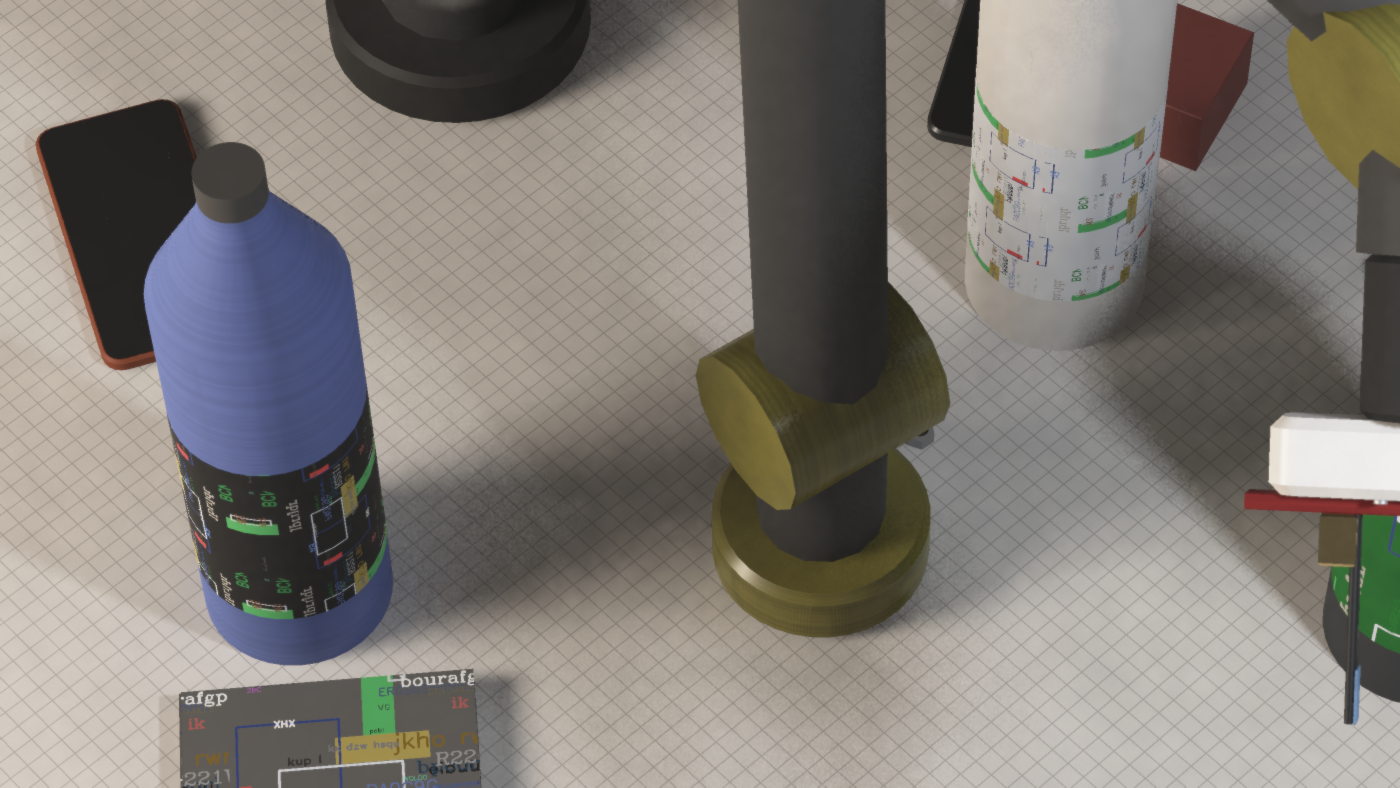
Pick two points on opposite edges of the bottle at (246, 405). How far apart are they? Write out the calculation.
Real size ≈ 8.7 cm
Edge pixels: (167, 417), (367, 389)
Size in pixels = sqrt((367 - 167)^2 + (417 - 389)^2) = 202 px
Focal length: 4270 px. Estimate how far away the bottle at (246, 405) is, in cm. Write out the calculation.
Distance = focal length * real size / size in pixels = 4270 * 8.7 / 202 = 183.9 cm
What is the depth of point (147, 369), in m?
2.06
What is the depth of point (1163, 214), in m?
2.11
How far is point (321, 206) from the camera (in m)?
2.12
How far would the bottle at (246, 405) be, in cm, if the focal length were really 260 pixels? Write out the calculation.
Distance = focal length * real size / size in pixels = 260 * 8.7 / 202 = 11.2 cm
